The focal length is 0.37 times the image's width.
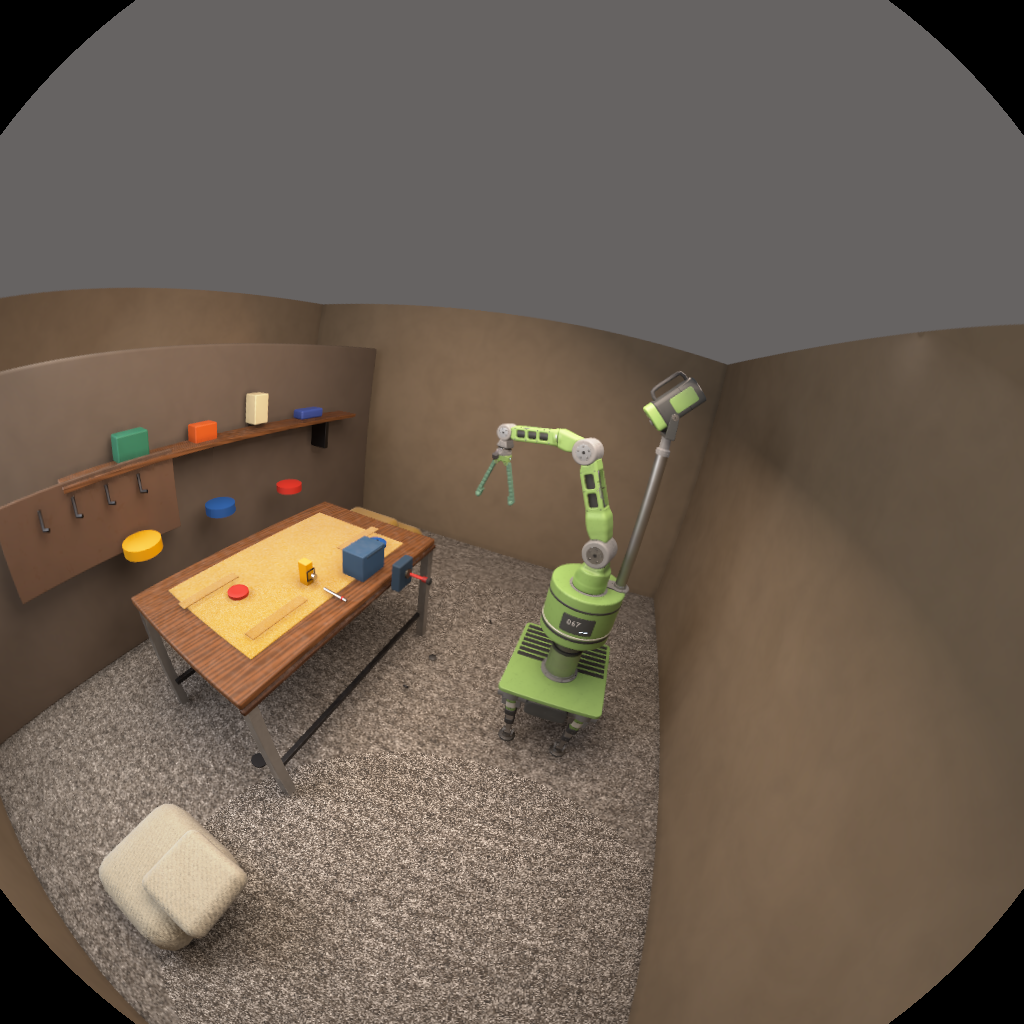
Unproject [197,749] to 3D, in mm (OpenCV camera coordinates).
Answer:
(-1662, 1255, 1255)

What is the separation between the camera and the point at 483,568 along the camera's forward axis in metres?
3.704

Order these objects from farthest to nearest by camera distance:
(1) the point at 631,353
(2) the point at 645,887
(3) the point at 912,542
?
(1) the point at 631,353, (2) the point at 645,887, (3) the point at 912,542

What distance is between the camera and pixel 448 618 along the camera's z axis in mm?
2891

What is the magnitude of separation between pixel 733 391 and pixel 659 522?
4.654ft

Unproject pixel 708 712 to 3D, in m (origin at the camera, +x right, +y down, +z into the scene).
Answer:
(0.977, 0.997, 1.551)

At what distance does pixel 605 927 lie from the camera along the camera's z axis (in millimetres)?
913

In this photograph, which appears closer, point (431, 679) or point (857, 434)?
point (857, 434)

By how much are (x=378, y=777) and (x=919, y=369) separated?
271.2cm

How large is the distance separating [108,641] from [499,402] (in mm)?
3793

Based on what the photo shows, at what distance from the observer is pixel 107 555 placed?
1.251 metres

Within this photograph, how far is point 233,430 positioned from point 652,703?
354.1cm

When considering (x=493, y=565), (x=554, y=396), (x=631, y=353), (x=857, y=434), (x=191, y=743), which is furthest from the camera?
(x=493, y=565)

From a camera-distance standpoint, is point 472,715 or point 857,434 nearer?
point 857,434

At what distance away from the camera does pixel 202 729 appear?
4.514 feet

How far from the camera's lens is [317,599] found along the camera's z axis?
159.4cm

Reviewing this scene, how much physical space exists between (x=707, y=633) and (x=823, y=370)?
1550mm

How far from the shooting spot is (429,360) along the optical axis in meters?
3.595

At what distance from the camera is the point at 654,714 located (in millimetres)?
2243

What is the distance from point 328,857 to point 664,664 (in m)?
2.508

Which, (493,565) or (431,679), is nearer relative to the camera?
(431,679)

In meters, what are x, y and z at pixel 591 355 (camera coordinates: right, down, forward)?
(0.707, -1.393, 3.167)

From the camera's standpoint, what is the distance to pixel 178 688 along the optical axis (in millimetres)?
1415
